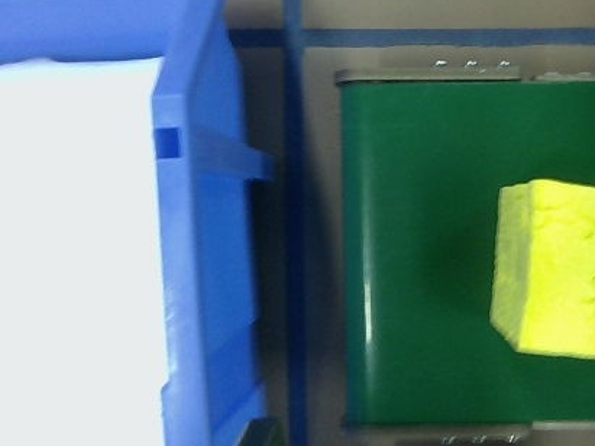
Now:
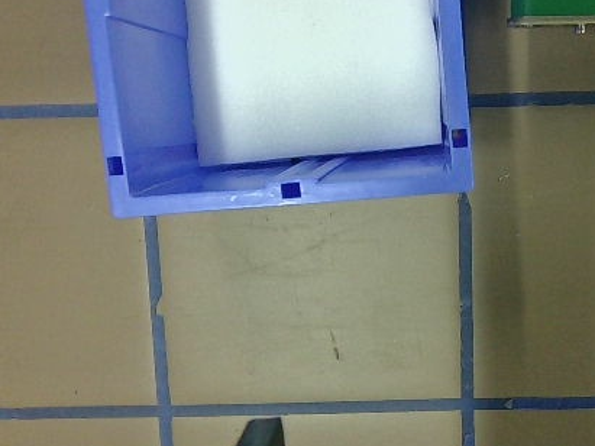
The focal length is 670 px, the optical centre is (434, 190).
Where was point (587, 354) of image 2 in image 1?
out of view
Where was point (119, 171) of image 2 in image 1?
out of view
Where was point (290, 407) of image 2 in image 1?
out of view
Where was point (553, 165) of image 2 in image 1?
out of view
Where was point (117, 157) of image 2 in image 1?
out of view
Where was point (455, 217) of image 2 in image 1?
out of view
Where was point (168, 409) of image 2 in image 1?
out of view
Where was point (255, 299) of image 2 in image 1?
out of view
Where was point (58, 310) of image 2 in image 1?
out of view
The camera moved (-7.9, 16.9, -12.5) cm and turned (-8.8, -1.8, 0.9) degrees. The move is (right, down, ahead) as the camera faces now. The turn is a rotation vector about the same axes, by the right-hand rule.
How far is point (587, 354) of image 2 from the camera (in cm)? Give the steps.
In image 1: out of view, so can't triangulate
Depth by eye ≈ 53.4 cm
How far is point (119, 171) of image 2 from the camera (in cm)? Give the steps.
In image 1: out of view, so can't triangulate
Depth by eye ≈ 37.5 cm
